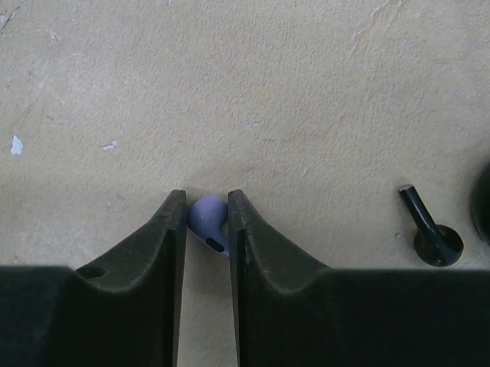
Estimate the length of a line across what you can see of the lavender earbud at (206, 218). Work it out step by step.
Actual size ≈ 1.8 cm
Edge pixels: (206, 196), (208, 245)
Size in the image = √((208 − 206)² + (245 − 196)²) = 49 px
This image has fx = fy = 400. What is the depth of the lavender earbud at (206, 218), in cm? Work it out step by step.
Distance = focal length × actual size ÷ size in the image = 400 × 1.8 ÷ 49 = 14.7 cm
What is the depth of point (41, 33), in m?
0.148
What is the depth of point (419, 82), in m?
0.146
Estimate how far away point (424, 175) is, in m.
0.150
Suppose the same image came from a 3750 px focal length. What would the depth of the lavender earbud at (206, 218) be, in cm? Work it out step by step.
Distance = focal length × actual size ÷ size in the image = 3750 × 1.8 ÷ 49 = 137.8 cm
